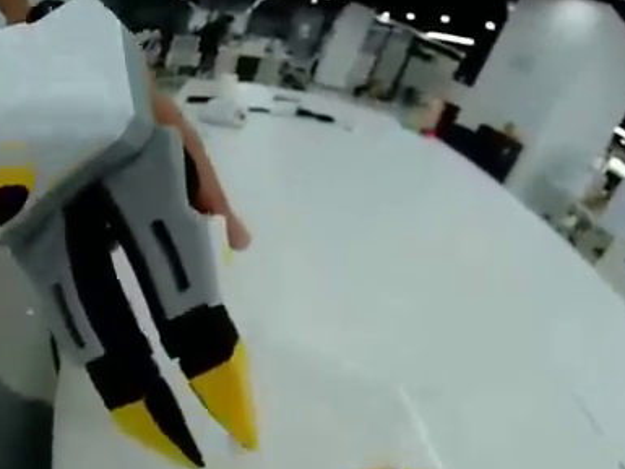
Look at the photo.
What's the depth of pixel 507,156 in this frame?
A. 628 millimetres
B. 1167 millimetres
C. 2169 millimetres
C
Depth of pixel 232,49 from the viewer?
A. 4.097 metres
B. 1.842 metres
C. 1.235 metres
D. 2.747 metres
A
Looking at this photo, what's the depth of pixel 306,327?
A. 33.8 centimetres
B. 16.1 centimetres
A
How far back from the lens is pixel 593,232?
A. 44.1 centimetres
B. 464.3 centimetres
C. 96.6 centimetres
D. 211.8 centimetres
D
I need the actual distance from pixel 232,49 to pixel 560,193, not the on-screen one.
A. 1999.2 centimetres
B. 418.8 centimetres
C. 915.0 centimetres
B
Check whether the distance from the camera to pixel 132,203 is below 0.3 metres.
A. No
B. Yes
B
